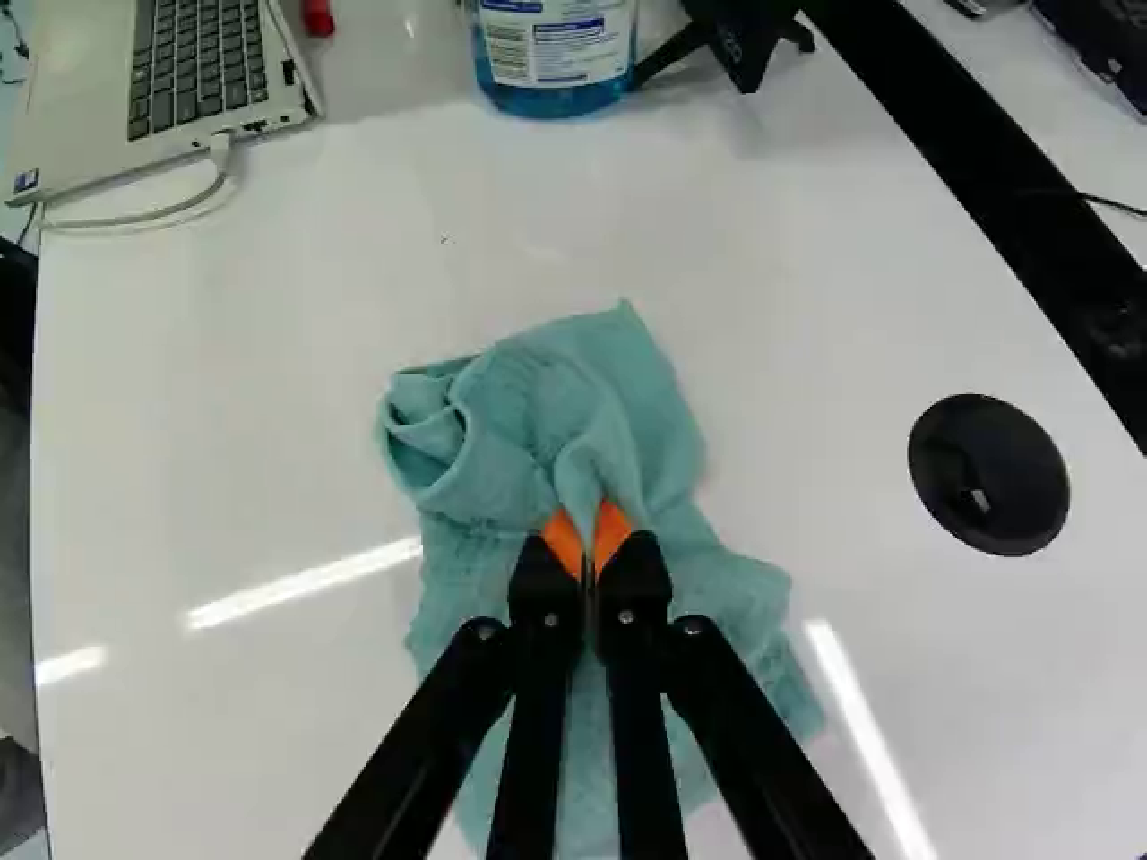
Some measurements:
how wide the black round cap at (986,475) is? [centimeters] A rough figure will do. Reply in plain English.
The estimated width of the black round cap at (986,475) is 9 cm.
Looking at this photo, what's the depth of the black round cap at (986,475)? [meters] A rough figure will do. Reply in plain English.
Looking through the camera, the black round cap at (986,475) is about 0.23 m away.
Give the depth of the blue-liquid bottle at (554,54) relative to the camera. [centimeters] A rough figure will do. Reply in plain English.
In camera coordinates, the blue-liquid bottle at (554,54) has a depth of 26 cm.
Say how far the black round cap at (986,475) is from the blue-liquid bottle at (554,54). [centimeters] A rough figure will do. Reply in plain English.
Measured in 3D, the distance from the black round cap at (986,475) to the blue-liquid bottle at (554,54) is 35 cm.
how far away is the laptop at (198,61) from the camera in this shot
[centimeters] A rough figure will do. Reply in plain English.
The laptop at (198,61) sits 30 cm from the camera.
